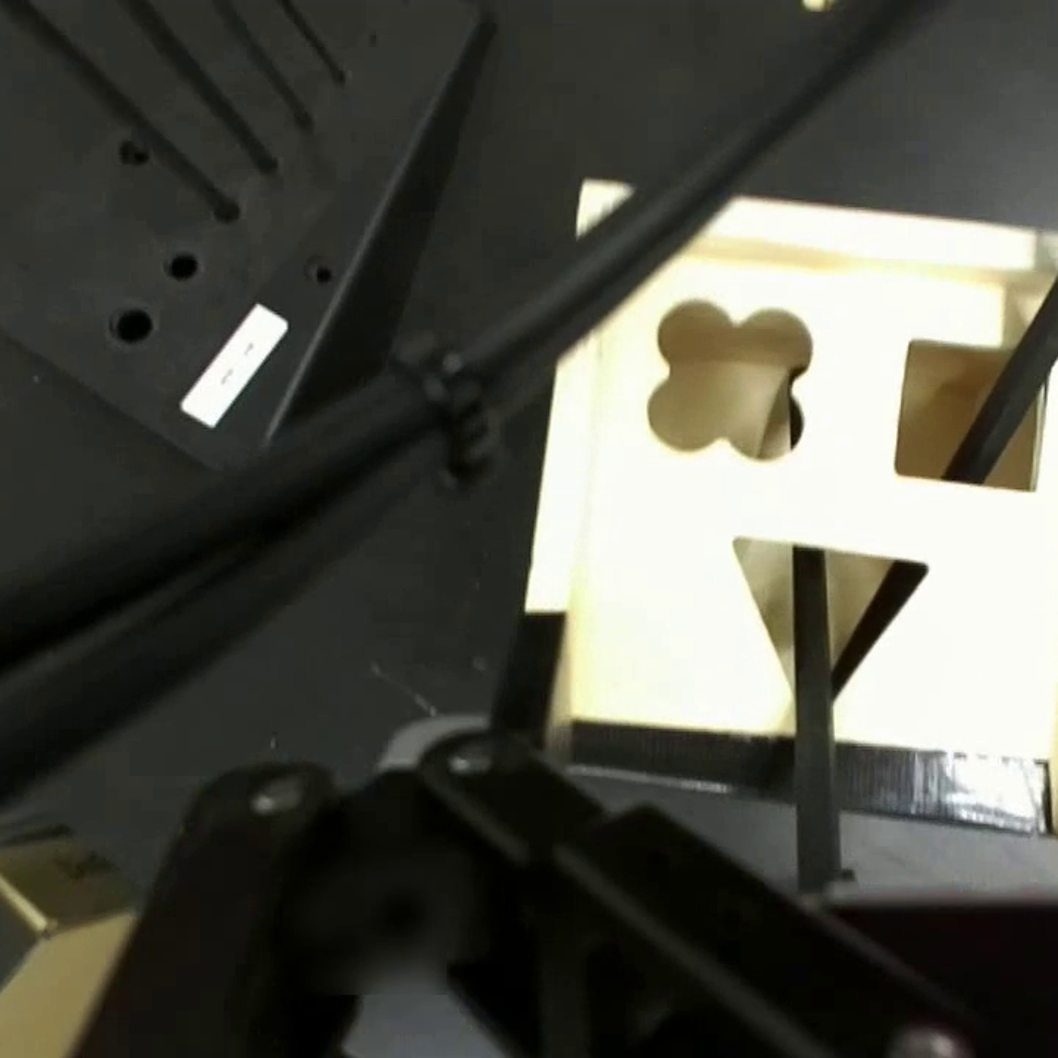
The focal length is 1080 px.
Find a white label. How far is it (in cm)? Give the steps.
Position in the image: (218, 387)
Edges: (194, 418), (275, 313)
Size in the image = sqrt((275 - 194)**2 + (418 - 313)**2) = 133 px
Real size ~ 4.3 cm
Depth = focal length * real size / size in the image = 1080 * 4.3 / 133 = 34.9 cm
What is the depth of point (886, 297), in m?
0.257
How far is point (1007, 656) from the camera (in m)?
0.250
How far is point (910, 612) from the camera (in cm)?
25.2
